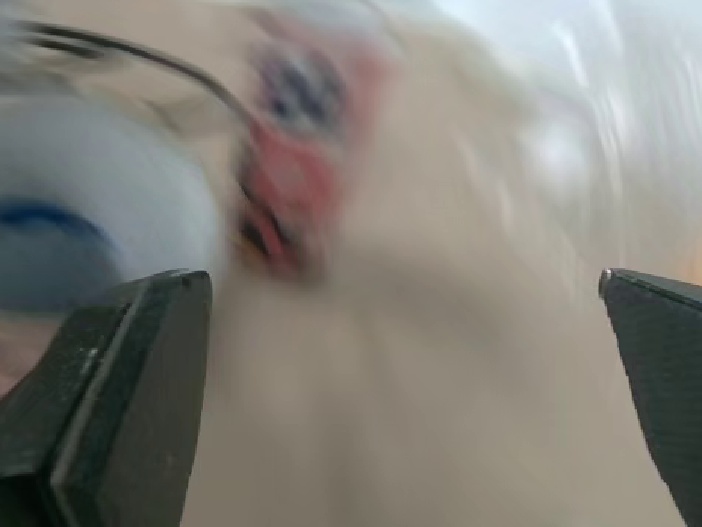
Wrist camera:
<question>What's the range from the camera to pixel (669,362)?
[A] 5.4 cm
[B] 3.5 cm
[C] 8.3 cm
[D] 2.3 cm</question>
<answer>C</answer>
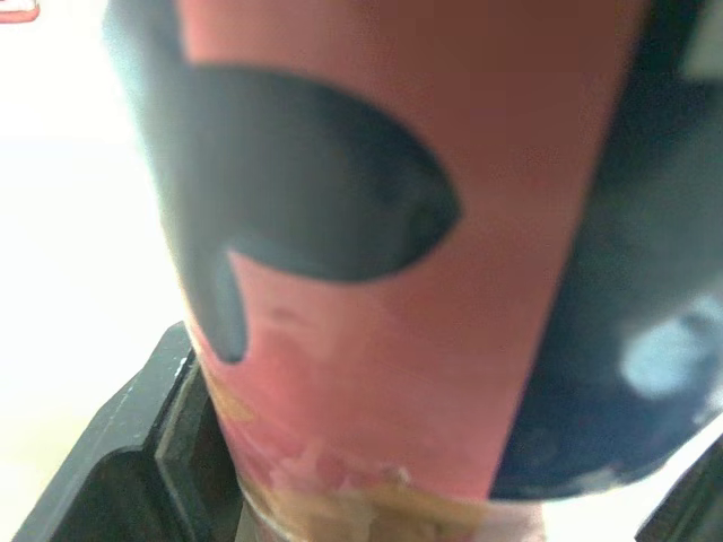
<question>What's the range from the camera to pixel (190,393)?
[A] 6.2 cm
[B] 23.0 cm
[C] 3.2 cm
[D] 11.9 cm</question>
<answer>A</answer>
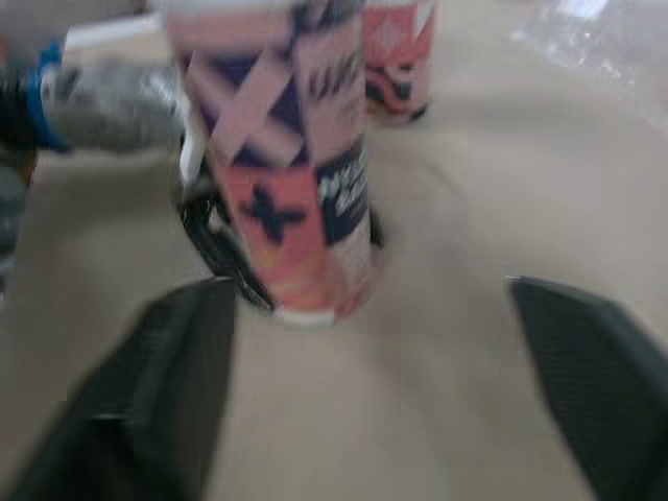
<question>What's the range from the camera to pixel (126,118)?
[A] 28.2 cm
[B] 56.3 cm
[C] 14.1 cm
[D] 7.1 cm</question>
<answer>A</answer>
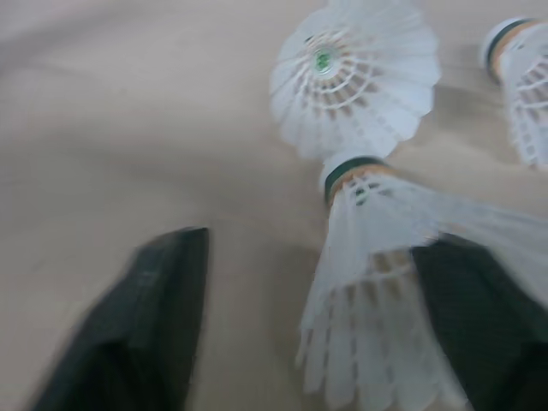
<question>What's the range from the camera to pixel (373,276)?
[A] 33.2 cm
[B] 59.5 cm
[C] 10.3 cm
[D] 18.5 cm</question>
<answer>C</answer>
